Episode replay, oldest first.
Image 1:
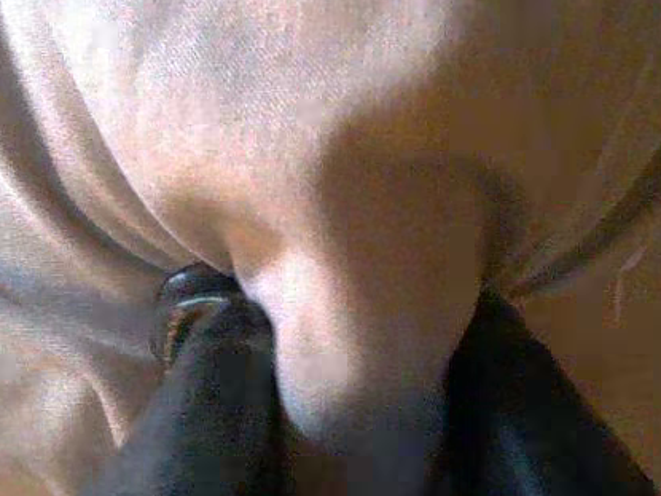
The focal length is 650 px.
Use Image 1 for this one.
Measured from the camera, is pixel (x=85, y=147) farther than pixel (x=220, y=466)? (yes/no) yes
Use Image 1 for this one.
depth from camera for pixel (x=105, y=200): 8.4 cm
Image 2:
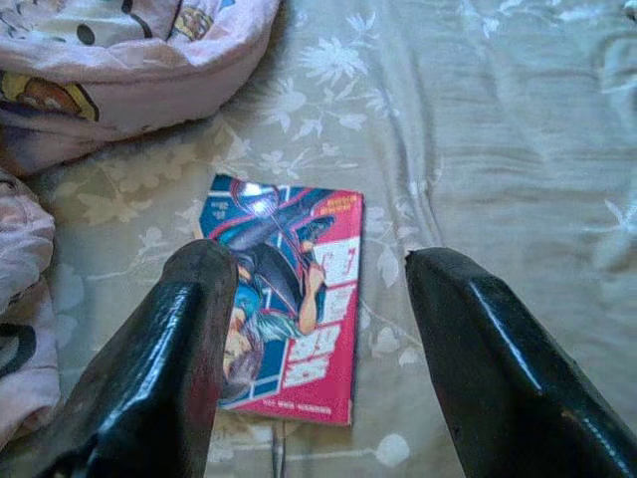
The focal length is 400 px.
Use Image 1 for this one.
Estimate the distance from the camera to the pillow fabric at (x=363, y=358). 6.3 cm
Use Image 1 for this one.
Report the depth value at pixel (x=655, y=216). 10.3 cm
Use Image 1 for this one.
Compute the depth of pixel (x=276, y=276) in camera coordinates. 6.7 cm
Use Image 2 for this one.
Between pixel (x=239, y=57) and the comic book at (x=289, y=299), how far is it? 27.0 cm
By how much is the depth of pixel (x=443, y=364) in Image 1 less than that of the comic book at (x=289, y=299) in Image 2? 24.4 cm
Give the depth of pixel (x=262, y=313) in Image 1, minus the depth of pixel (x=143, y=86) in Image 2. -28.8 cm
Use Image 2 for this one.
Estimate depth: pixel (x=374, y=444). 26.2 cm
